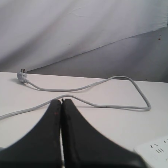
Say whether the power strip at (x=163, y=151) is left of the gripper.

No

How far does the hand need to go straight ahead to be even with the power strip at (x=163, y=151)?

190 millimetres

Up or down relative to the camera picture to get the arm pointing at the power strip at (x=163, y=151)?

Down

